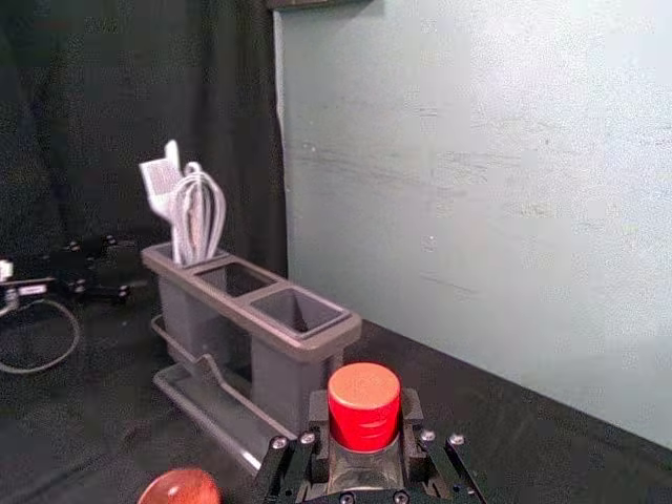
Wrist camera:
In camera coordinates, the surface at (439, 280) has a depth of eight hundred seventy-two millimetres.
The surface at (140, 444) is at a depth of three hundred eighty-seven millimetres.
In camera coordinates, the surface at (521, 193) has a depth of seven hundred seventeen millimetres.
Weighing the bottle @ (365, 462) against the surface at (182, 48) for camera distance, the nearer is the bottle @ (365, 462).
Between the surface at (641, 141) and the surface at (287, 156), the nearer to the camera turns out to be the surface at (641, 141).
The estimated distance from the surface at (641, 141) to the bottle @ (365, 462) is six hundred seventy-one millimetres.
From the lens, the surface at (433, 23) is about seven hundred twenty-four millimetres away.
